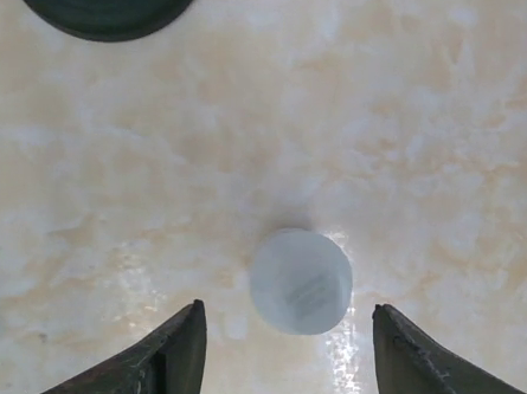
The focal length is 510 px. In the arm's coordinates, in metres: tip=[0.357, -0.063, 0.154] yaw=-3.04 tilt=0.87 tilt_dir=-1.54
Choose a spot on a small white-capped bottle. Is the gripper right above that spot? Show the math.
Small white-capped bottle: at (301, 281)
Spot straight below the gripper: (280, 299)
Error right in the picture ≈ 0.008 m
Error up in the picture ≈ 0.007 m
Picture right, in the arm's axes = (cos(yaw), sin(yaw)) = (cos(-3.04), sin(-3.04)) = (-0.995, -0.101)
Picture up, in the arm's axes = (-sin(yaw), cos(yaw)) = (0.101, -0.995)
Move = error right · picture right + error up · picture up = 0.008 · (-0.995, -0.101) + 0.007 · (0.101, -0.995) = (-0.007, -0.008) m
Target = tip + move = (0.357, -0.063) + (-0.007, -0.008) = (0.350, -0.071) m
Distance to move = √((-0.007)² + (-0.008)²) = 0.011 m
Lined up (within 0.02 m)? 0.011 < 0.02, so yes
